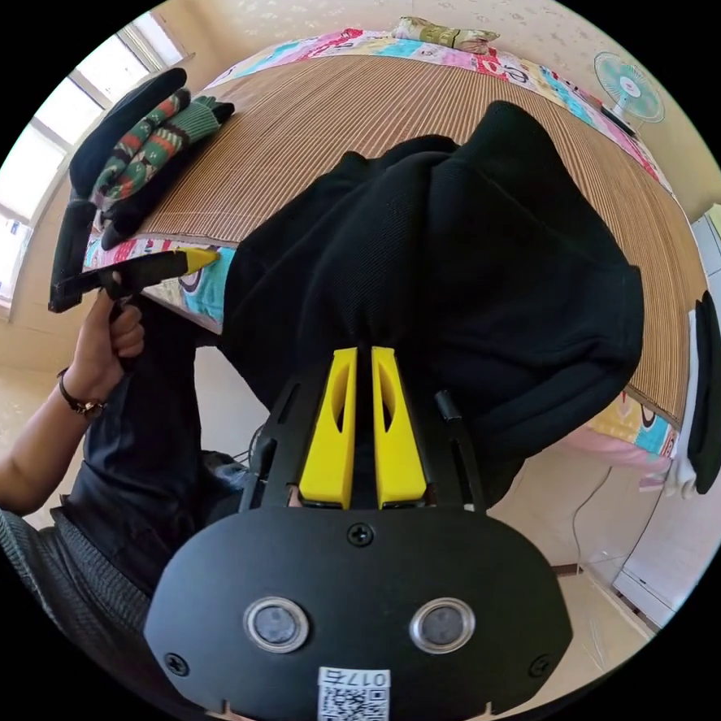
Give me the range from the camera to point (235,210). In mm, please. 279 millimetres
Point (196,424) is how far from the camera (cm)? 44.9 centimetres
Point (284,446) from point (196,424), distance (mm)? 539 millimetres
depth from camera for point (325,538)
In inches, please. 1.7 inches
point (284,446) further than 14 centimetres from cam No
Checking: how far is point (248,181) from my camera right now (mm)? 286 millimetres
